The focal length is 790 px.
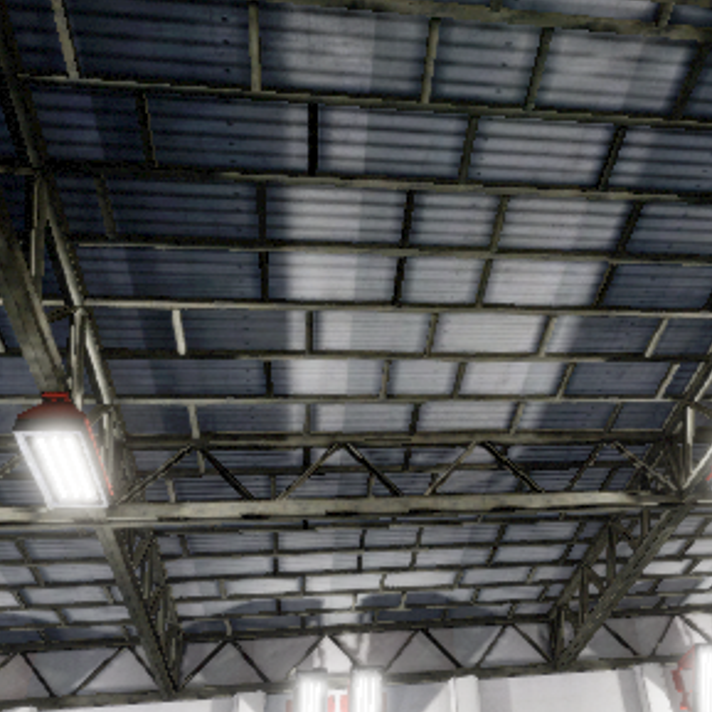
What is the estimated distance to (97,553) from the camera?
14223mm

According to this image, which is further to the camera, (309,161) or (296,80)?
(309,161)

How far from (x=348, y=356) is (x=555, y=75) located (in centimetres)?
445

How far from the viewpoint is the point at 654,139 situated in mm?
7009

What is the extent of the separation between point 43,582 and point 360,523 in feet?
17.8

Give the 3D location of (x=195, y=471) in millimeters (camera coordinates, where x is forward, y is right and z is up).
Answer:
(12032, -2128, -1493)

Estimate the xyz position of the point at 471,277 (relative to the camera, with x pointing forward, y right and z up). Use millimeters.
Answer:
(8678, 1321, 913)

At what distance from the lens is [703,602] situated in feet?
58.2

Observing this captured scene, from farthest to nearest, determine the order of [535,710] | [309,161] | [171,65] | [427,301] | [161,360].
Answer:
[535,710] > [161,360] > [427,301] > [309,161] > [171,65]

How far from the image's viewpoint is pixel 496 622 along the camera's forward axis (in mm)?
17618

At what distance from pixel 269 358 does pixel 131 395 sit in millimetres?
1888

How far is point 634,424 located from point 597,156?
5.40m

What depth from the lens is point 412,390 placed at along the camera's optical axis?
1053 cm

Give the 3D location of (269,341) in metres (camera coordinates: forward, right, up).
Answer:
(9.61, -0.94, 0.25)

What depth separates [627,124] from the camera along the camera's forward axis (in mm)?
6786

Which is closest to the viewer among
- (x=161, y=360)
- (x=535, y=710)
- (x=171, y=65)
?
(x=171, y=65)

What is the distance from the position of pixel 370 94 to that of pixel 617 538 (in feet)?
33.0

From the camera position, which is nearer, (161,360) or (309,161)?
(309,161)

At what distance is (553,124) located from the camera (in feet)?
22.6

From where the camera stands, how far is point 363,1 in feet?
19.2

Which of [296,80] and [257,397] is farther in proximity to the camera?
[257,397]

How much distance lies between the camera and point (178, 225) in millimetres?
8046

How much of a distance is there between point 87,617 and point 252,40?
13.1 metres
